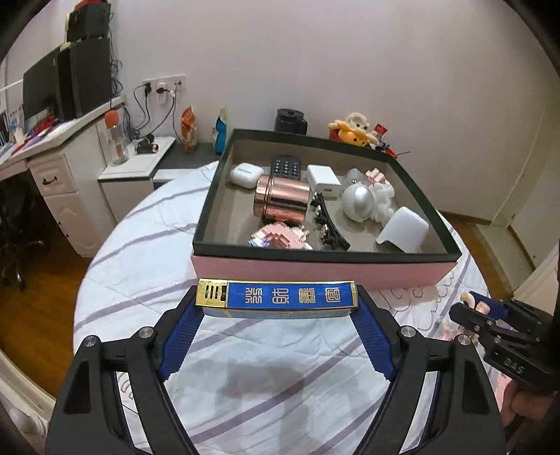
What depth would a depth sensor at the camera report for the pink box at column 322, row 270? Answer: 6.7in
Of the two, the quilted bed at column 140, row 252 and the blue-and-gold flat case at column 280, row 296, which is closest to the camera? Answer: the blue-and-gold flat case
Give the depth of the point at column 291, row 293 relative to the camera. Answer: 3.9in
Tell me the distance from the viewpoint to the point at column 282, row 253. Answer: 6.1in
How far from the camera would you say the point at column 456, row 203 is? Answer: 60.0in
